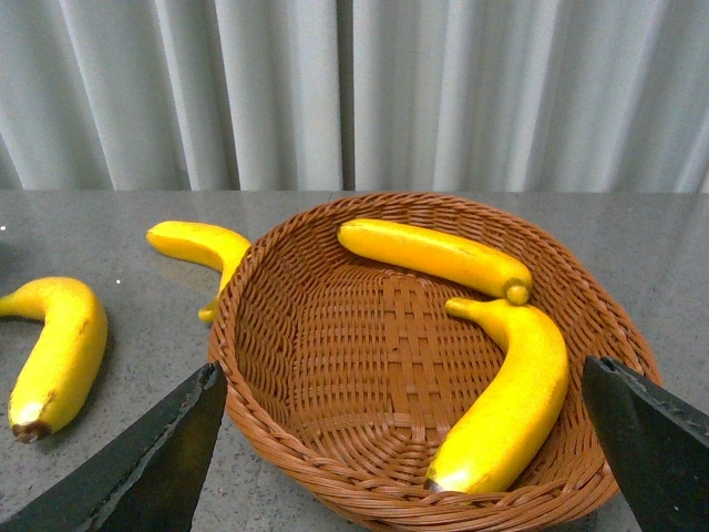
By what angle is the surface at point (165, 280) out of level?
approx. 0°

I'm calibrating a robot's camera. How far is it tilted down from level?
approx. 30°

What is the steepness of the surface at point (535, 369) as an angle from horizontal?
approx. 1°

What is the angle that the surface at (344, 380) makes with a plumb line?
approx. 88°

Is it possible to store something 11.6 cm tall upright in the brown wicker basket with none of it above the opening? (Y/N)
N

